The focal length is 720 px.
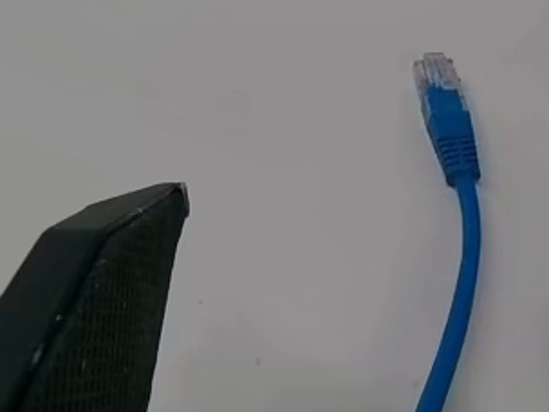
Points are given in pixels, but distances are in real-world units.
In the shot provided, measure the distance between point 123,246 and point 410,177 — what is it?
0.116 m

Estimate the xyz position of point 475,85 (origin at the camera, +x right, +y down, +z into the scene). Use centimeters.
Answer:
(5.9, -3.5, 20.1)

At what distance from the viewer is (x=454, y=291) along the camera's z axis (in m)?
0.163

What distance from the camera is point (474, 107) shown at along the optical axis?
19.7 centimetres

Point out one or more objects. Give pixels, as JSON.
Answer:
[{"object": "blue cable", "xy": [468, 252]}]

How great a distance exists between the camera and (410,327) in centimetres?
16.1

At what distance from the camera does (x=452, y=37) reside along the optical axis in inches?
8.30

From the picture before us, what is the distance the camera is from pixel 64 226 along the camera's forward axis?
0.083m

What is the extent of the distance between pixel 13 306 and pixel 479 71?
16.5 centimetres

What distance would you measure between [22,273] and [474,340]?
0.111 m

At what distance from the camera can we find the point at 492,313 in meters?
0.162

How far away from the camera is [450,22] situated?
21.4cm

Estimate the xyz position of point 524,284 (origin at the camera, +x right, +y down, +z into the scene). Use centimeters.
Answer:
(5.9, 1.9, 16.6)

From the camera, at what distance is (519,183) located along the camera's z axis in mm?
183

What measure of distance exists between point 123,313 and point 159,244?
0.051 feet
